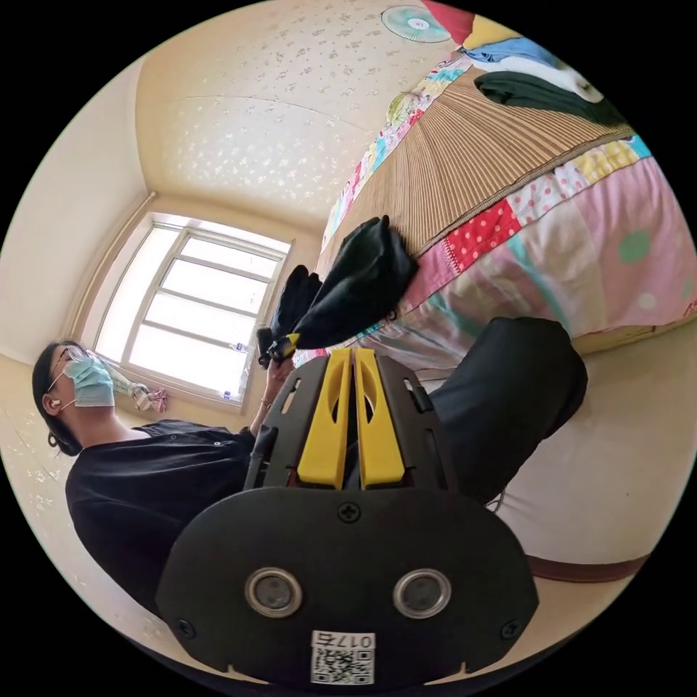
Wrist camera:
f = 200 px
Prompt: How far away from the viewer does pixel <168, 310> sit (centimeters)?
Response: 164

Prompt: Pixel <255, 297> or pixel <381, 183>: which one is nearer the camera?
Response: pixel <381, 183>

Prompt: Next, the distance between pixel <168, 310> and pixel <285, 209>. In centimeters, please.
Response: 169

Prompt: In this photo, does pixel <173, 345> lie less than 400cm from the point the shot was taken from? Yes or no?
Response: Yes

Prompt: Please tell me the depth of pixel <249, 273> as seen from the camera. In centimeters, please.
Response: 202

Prompt: Is pixel <243, 357> more distant from the camera than 100cm? Yes or no?
Response: Yes

